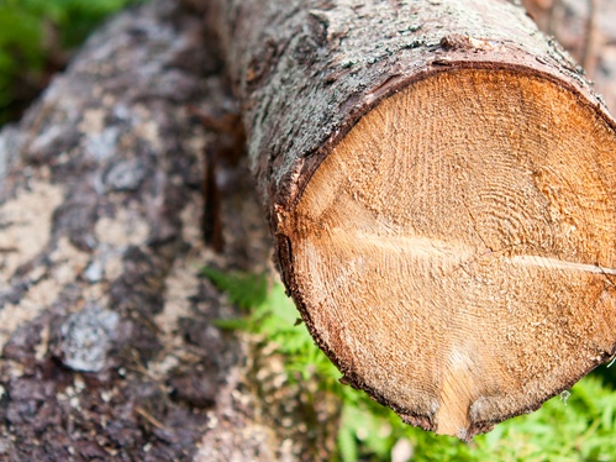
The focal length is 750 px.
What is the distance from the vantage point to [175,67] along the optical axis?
2.84 m

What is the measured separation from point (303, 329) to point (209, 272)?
328 millimetres

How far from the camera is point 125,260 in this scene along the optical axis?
6.92ft

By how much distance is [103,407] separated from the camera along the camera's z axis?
5.96ft

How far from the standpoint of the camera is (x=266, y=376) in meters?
2.03

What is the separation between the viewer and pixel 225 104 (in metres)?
2.69

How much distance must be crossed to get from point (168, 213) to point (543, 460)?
127 centimetres

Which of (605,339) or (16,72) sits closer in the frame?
(605,339)

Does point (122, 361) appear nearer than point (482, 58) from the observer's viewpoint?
No

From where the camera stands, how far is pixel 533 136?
55.5 inches

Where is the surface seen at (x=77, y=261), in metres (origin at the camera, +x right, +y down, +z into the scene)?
(-0.65, 0.08, 2.10)

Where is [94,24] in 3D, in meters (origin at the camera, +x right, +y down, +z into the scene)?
(-1.07, -1.04, 3.73)

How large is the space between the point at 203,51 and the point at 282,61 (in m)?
1.28

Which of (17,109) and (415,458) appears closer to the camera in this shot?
(415,458)

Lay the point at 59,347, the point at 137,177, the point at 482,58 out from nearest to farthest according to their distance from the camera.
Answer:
the point at 482,58 → the point at 59,347 → the point at 137,177

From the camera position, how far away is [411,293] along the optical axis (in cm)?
149

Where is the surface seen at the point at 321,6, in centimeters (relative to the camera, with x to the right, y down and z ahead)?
(3, -53, 176)

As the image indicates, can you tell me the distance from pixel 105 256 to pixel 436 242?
104 cm

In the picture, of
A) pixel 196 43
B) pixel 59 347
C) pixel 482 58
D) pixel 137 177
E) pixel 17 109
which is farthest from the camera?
pixel 17 109

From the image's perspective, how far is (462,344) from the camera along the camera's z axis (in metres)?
1.52

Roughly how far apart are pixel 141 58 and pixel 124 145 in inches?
22.9

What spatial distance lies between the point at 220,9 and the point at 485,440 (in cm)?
162

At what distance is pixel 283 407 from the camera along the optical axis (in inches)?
79.8
